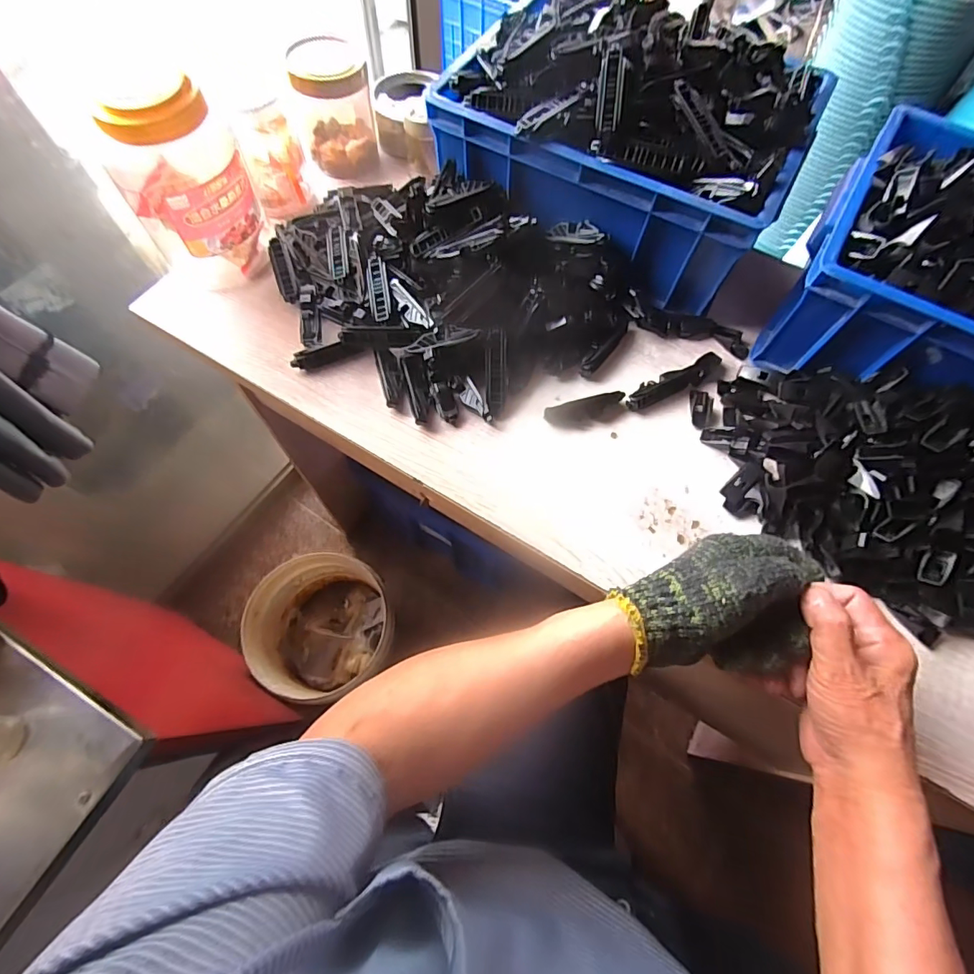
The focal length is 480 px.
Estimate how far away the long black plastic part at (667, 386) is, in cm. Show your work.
Endpoints: (625, 406), (721, 361)
Actual span: about 10.5 cm
Span in pixels = sqrt((721 - 625)^2 + (406 - 361)^2) = 106 px
Depth = focal length * actual span / span in pixels = 480 * 10.5 / 106 = 47.5 cm
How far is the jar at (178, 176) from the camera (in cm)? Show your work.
Endpoints: (114, 74), (251, 274)
Actual span: about 22.4 cm
Span in pixels = sqrt((251 - 114)^2 + (274 - 74)^2) = 242 px
Depth = focal length * actual span / span in pixels = 480 * 22.4 / 242 = 44.4 cm
